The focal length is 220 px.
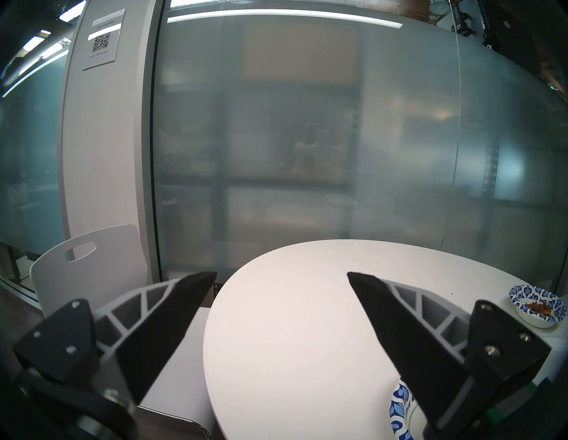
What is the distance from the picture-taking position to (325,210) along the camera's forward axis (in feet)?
3.052

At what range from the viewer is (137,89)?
0.768 metres

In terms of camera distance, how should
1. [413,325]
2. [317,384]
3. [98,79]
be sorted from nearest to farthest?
[413,325], [317,384], [98,79]

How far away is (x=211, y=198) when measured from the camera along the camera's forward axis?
93.5 centimetres

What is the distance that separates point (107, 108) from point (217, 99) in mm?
492

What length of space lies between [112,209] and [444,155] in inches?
58.75

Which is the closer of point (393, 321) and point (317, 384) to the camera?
point (393, 321)

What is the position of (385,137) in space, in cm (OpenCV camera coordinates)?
(42.3, -33.2, 85.1)

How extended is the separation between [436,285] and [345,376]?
1.317 feet

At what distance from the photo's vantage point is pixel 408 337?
6.5 centimetres

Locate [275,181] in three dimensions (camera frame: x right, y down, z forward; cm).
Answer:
(-2.8, -15.6, 90.9)

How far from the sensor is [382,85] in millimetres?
803

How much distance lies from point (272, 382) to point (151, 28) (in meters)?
1.241

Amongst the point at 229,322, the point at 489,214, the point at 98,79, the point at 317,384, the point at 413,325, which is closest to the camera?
the point at 413,325

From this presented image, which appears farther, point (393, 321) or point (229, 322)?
point (229, 322)

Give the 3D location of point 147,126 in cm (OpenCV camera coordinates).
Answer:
(-57.2, -38.9, 83.8)

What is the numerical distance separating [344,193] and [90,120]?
1.178m

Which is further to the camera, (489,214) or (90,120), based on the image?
(489,214)

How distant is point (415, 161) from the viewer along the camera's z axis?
2.841 ft

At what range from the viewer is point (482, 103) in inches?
30.76

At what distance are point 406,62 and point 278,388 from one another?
1.133 metres

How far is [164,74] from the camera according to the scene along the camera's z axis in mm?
816

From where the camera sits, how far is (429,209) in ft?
2.984
